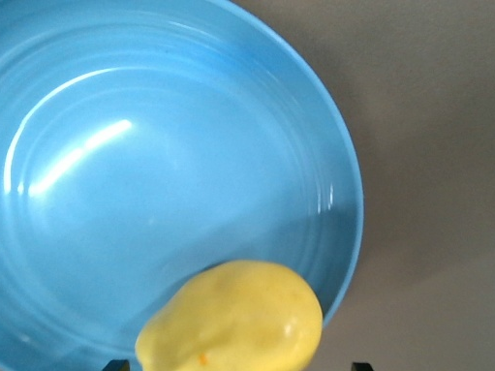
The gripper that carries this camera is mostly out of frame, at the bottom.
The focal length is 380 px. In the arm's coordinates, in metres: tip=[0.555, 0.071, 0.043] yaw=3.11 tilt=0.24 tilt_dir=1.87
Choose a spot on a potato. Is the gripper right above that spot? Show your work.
Potato: at (233, 338)
Going straight down, the gripper lands at: (244, 370)
Gap right in the image: about -0.003 m
Gap up in the image: about 0.015 m
Image right, in the arm's axes = (cos(yaw), sin(yaw)) = (cos(3.11), sin(3.11)) = (-1.000, 0.032)
Image up, in the arm's axes = (-sin(yaw), cos(yaw)) = (-0.032, -1.000)
Move = gap right * image right + gap up * image up = -0.003 * (-1.000, 0.032) + 0.015 * (-0.032, -1.000) = (0.003, -0.015) m
Target = tip + move = (0.555, 0.071) + (0.003, -0.015) = (0.558, 0.056) m
Distance to move = sqrt(0.003^2 + (-0.015)^2) = 0.015 m
Lined up (within 0.02 m)? 0.015 < 0.02, so yes
